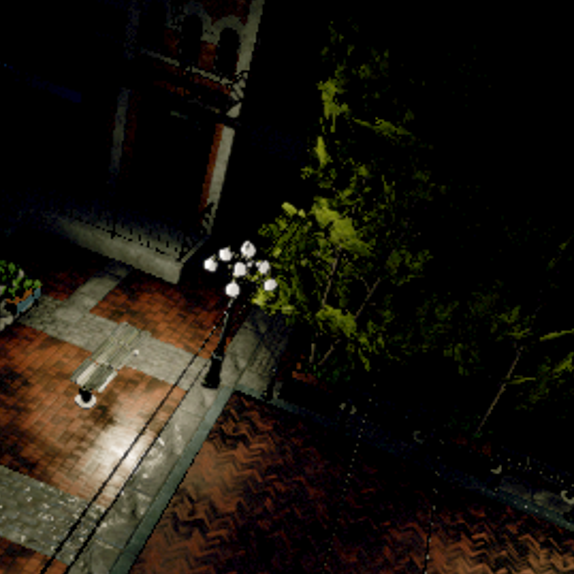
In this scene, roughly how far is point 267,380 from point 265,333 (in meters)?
1.88

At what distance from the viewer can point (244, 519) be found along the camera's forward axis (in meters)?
12.6

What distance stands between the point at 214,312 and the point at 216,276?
180 centimetres

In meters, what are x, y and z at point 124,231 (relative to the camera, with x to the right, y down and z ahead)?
(-4.43, -1.45, 18.94)

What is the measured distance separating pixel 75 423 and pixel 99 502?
2.00 metres

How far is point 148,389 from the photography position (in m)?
14.7

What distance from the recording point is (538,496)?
15.2m

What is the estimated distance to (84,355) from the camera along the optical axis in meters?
15.1

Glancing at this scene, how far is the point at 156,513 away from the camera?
1198 centimetres

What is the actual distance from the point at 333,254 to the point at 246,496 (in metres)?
5.32

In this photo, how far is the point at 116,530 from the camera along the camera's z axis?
11.5 m

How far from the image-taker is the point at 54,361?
14.6 meters

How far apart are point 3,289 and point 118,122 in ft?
22.0

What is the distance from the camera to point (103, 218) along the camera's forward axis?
19.2 metres

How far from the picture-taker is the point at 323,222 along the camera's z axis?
12.8 metres

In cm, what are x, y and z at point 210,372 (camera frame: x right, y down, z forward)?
(-171, 193, 1506)

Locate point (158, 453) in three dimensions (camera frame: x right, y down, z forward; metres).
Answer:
(-2.53, 3.31, 13.21)
